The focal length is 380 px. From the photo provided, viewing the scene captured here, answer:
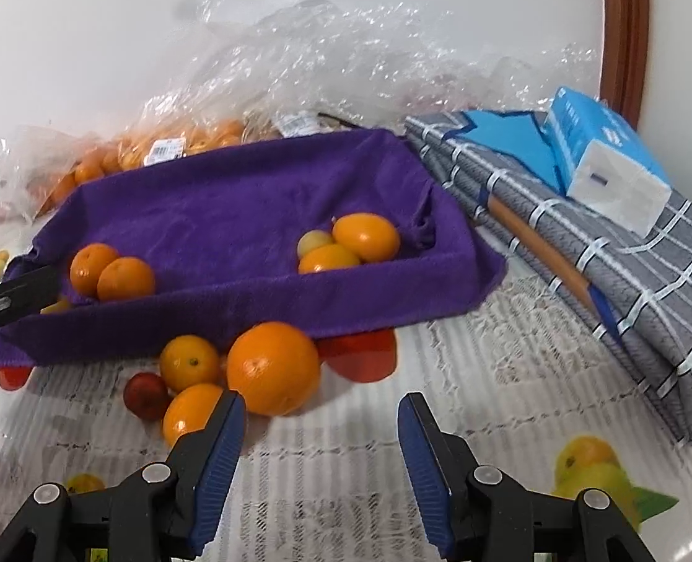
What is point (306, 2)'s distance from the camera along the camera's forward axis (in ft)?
1.271

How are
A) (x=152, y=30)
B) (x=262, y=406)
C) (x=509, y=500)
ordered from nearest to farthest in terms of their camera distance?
(x=509, y=500)
(x=262, y=406)
(x=152, y=30)

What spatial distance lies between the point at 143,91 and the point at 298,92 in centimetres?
22.9

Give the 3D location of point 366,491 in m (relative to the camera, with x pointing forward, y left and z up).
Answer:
(0.142, -0.010, -0.087)

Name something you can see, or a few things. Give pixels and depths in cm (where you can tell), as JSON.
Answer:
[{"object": "white fruit-print lace cover", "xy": [377, 502]}, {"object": "folded grey checked cloth", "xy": [656, 267]}, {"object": "small red fruit", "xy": [145, 395], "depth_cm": 16.3}, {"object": "purple towel-lined tray", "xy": [216, 205], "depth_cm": 32.1}, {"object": "blue tissue pack", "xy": [603, 162], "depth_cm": 22.6}]

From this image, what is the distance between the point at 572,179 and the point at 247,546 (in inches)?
12.18

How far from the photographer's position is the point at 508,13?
0.400 meters

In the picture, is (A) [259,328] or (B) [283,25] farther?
(B) [283,25]

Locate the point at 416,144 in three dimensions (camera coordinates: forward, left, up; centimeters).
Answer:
(32.4, -6.3, 12.2)

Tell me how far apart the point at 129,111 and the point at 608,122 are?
571mm

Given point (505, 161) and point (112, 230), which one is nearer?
point (505, 161)

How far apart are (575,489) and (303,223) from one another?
24.2cm

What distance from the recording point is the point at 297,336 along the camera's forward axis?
165mm

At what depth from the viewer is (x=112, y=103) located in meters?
0.428

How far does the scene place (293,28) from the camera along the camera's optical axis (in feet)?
1.301

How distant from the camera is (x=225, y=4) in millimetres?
376

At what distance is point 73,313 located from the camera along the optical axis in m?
0.181

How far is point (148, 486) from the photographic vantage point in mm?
65
